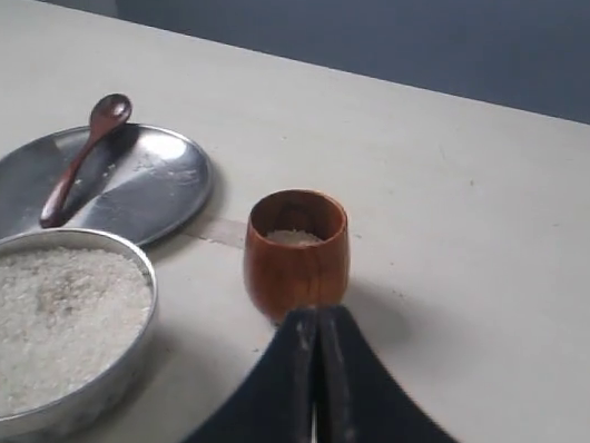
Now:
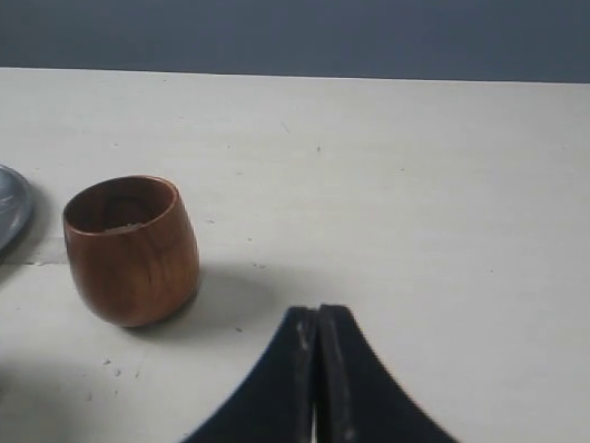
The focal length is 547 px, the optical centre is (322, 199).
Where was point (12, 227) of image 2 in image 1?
[196, 203]
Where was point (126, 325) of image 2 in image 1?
[277, 322]
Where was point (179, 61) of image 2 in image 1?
[346, 56]
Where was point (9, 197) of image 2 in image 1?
[193, 171]
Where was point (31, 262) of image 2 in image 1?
[204, 237]
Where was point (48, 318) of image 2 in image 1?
[213, 295]
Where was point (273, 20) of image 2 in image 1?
[447, 32]
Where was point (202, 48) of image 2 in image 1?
[370, 47]
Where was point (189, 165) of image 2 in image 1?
[347, 173]
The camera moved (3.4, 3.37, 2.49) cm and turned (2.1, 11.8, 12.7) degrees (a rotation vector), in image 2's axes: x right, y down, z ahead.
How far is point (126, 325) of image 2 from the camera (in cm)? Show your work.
Same point in image 1: (277, 322)
Lens distortion: small
With the camera's turn undone = (277, 322) rotated by (-2.1, -11.8, -12.7) degrees = (192, 368)
Parallax in x = 192 − 126 = 66 px
Pixels from centre = 192 − 322 = -130 px
Depth = (focal length × move right − pixels from centre × move ahead) / parallax = (547 × 3.4 − (-130) × 2.49) / 66 = (1859.8 − (-323.7)) / 66 = 2183.5 / 66 = 33.1 cm
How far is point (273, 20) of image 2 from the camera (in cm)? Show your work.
Same point in image 1: (447, 32)
Lens distortion: small
With the camera's turn undone = (447, 32) rotated by (-2.1, -11.8, -12.7) degrees = (296, 46)
Parallax in y = 46 − 20 = 26 px
Pixels from centre = 46 − 199 = -153 px
Depth = (focal length × move down − pixels from centre × move ahead) / parallax = (547 × 3.37 − (-153) × 2.49) / 26 = (1843.39 − (-380.97)) / 26 = 2224.36 / 26 = 85.6 cm
